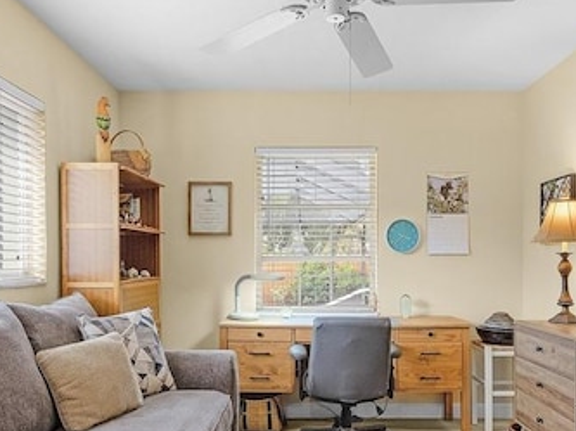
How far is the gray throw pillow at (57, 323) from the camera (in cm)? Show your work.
Endpoints: (23, 328), (94, 310)
True span ≈ 32.2 cm
Apparent span = sqrt((94 - 23)^2 + (328 - 310)^2) = 73 px
Focal length ≈ 590 px
Depth = focal length * true span / apparent span = 590 * 32.2 / 73 = 260.2 cm
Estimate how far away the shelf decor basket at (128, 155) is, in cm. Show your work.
Endpoints: (113, 134), (149, 175)
True span ≈ 35.9 cm
Apparent span = sqrt((149 - 113)^2 + (175 - 134)^2) = 55 px
Depth = focal length * true span / apparent span = 590 * 35.9 / 55 = 385.1 cm
